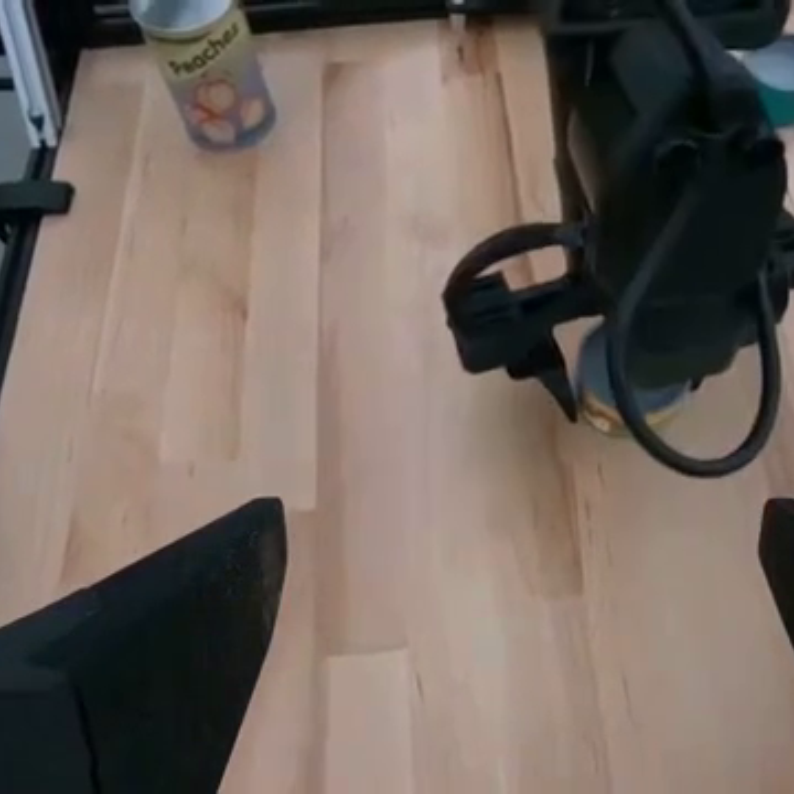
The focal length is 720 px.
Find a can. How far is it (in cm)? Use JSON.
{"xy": [199, 40], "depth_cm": 45.4}
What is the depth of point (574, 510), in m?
0.40
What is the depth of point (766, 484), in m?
0.40
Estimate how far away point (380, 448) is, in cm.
41.5
